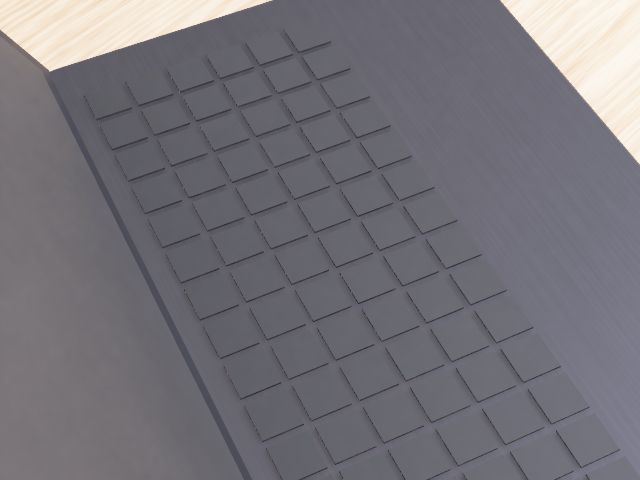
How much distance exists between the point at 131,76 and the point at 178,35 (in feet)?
0.106

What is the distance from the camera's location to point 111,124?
1.754ft

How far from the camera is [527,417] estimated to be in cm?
44.9

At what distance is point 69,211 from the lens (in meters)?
0.448

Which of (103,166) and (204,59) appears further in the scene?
(204,59)

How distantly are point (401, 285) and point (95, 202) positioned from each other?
121mm

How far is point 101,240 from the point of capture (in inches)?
18.06

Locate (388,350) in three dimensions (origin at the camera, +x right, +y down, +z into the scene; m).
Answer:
(0.025, 0.041, 0.466)

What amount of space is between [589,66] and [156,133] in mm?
200

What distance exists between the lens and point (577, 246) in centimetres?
49.7

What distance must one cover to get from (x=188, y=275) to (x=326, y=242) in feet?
0.182

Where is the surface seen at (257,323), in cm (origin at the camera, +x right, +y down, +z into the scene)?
(-2.3, 3.1, 47.4)

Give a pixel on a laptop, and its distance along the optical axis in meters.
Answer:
[316, 255], 0.492 meters

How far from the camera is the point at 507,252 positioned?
19.50 inches

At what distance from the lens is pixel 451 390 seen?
17.92 inches

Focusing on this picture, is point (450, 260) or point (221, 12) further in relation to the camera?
point (221, 12)

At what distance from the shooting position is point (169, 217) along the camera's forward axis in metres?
0.504

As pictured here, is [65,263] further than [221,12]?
No
